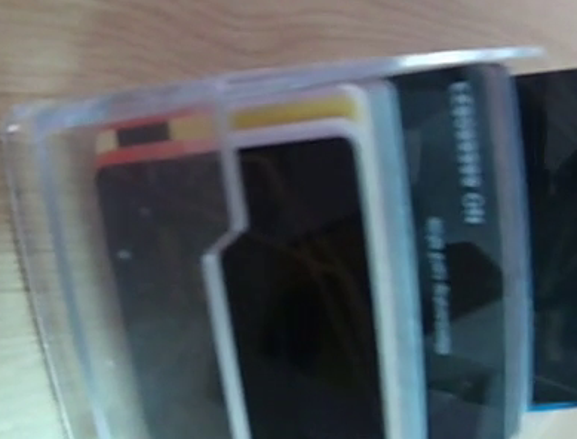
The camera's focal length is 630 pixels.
Identify whichever of the surface at x=276, y=43 and the surface at x=66, y=122 lies farther from the camera.
the surface at x=276, y=43
Depth reading at the surface at x=55, y=218? Answer in millimeters.
119 mm
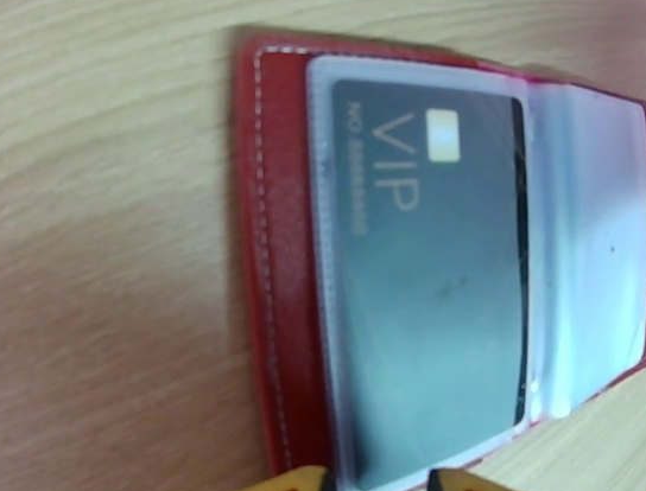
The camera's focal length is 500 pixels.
Identify whichever of the surface at x=464, y=265 and the surface at x=62, y=350 lies farther from the camera.
the surface at x=464, y=265
Depth reading at the surface at x=520, y=359? Answer in millimeters.
120 mm
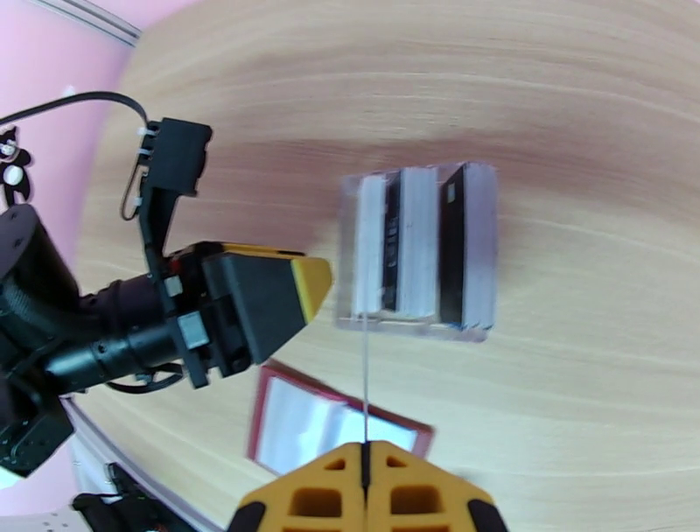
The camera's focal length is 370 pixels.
Depth reading at the surface at x=637, y=128? Answer in millimeters.
207 mm
